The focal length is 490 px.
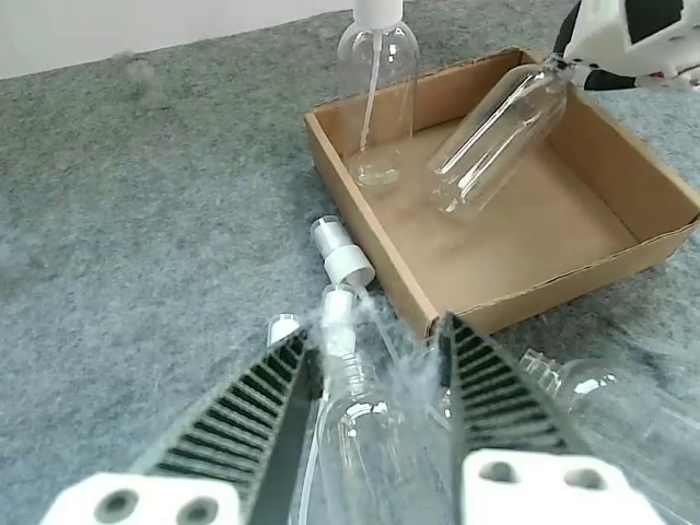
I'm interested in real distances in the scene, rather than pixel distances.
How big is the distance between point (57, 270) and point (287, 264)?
12.7 cm

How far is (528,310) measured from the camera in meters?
0.236

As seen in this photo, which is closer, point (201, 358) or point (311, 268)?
point (201, 358)

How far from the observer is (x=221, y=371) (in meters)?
0.239

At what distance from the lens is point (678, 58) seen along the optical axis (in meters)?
0.229

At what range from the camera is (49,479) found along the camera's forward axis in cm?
21.3

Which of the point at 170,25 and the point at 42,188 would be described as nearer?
the point at 42,188

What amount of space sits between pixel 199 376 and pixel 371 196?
14.1cm

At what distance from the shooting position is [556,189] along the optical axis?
0.297 meters

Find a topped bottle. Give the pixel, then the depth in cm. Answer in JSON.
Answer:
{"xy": [356, 420], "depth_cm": 20.4}

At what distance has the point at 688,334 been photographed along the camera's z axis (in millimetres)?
243

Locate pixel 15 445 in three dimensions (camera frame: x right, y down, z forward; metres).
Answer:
(-0.150, 0.082, 0.222)

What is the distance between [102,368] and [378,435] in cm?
14.0

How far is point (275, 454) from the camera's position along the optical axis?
93mm

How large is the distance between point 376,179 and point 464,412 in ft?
0.736

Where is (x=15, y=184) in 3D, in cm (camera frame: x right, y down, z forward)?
(-21.0, -4.9, 31.3)

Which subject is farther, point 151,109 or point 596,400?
point 151,109

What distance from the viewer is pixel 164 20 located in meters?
0.381

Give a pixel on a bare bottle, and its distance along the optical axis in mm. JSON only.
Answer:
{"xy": [613, 410], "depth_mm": 223}
